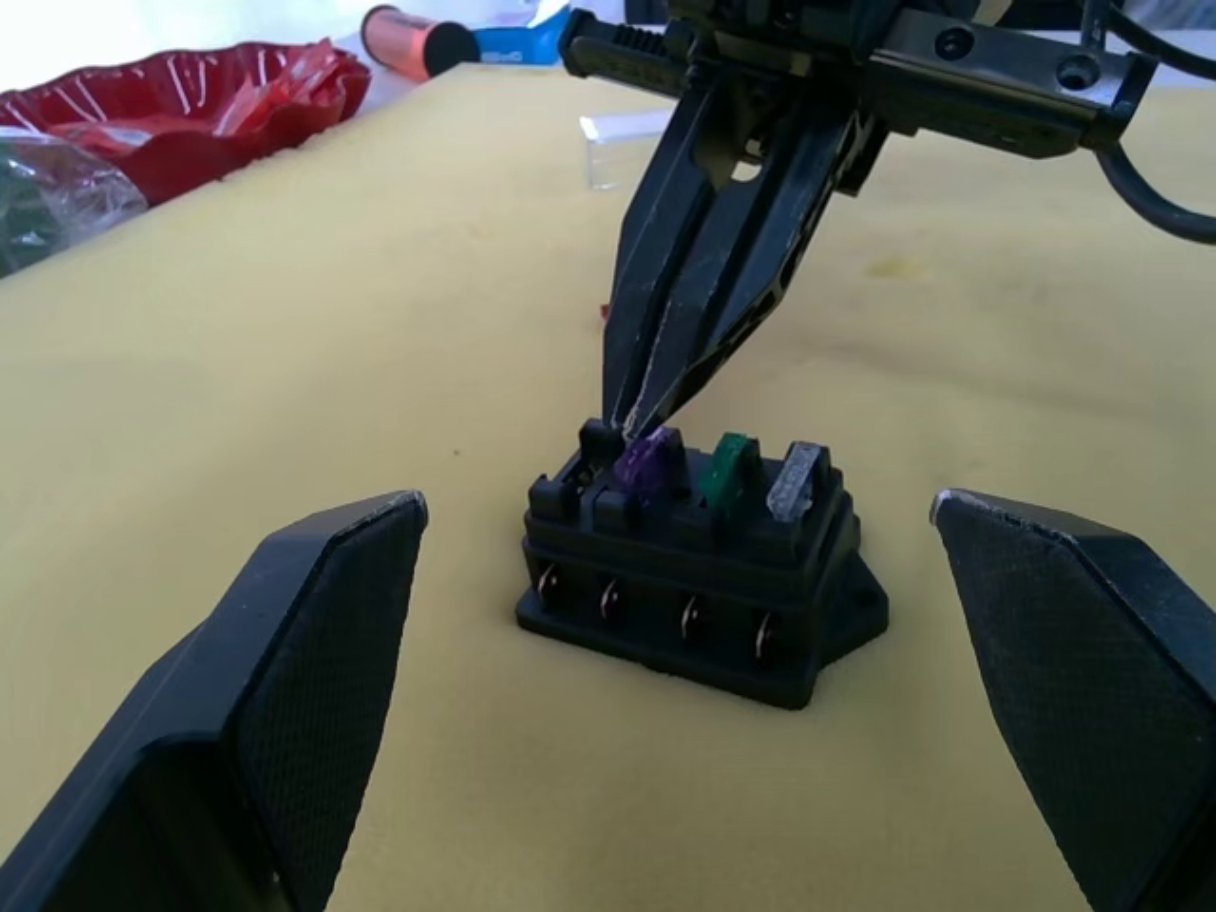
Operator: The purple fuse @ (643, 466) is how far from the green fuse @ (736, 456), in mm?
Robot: 19 mm
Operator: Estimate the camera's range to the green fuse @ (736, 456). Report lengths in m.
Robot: 0.14 m
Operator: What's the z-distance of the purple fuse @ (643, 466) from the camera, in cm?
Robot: 15 cm
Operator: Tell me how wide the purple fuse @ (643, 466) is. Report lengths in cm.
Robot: 1 cm
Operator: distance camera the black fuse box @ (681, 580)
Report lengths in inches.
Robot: 6 in
